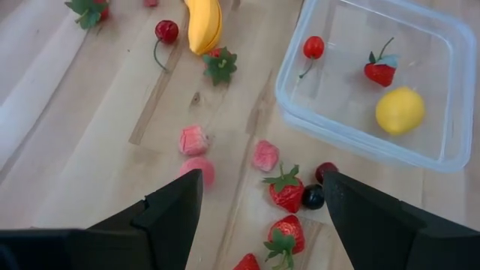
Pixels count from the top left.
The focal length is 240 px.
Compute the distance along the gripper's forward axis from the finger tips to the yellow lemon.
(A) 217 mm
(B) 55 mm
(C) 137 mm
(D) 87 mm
(C)
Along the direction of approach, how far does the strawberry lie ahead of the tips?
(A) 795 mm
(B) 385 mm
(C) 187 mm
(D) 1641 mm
(C)
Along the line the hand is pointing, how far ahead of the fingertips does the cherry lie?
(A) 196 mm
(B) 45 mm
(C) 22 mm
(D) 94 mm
(A)
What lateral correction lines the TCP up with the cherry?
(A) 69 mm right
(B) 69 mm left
(A)
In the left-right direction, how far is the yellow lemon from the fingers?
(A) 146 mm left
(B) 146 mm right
(B)
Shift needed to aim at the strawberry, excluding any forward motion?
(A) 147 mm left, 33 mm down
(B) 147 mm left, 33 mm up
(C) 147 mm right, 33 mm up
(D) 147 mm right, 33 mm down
(C)
